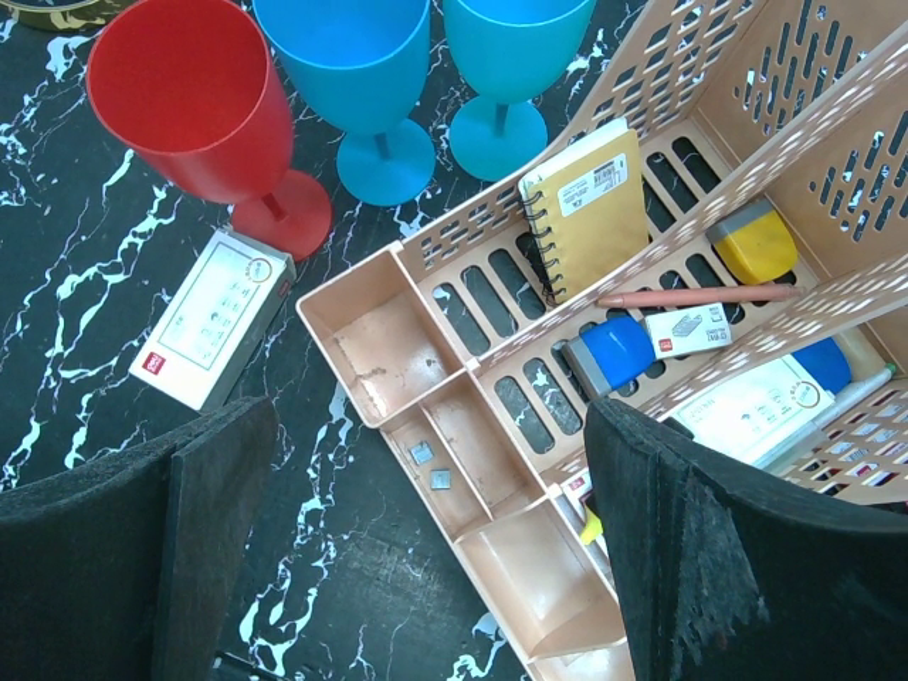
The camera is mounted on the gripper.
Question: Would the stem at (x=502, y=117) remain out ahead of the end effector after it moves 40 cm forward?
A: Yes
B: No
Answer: B

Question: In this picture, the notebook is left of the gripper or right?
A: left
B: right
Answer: B

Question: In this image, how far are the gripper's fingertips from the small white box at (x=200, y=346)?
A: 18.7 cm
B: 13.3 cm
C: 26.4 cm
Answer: C

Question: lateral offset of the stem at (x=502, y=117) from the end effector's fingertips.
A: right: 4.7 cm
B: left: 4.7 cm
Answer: A

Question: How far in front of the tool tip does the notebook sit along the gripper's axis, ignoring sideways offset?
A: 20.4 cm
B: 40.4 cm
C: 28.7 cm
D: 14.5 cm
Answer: A

